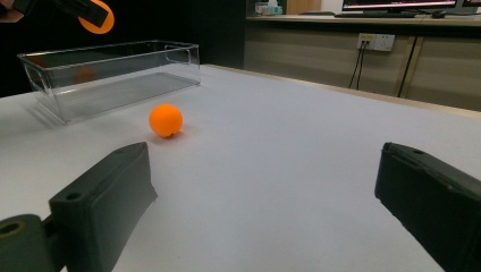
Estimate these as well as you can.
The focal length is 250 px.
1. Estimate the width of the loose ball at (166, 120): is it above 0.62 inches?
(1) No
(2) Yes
2
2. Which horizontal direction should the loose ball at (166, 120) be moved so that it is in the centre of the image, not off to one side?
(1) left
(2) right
2
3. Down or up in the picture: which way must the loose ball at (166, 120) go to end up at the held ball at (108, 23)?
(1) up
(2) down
1
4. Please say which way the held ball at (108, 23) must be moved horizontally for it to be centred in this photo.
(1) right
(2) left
1
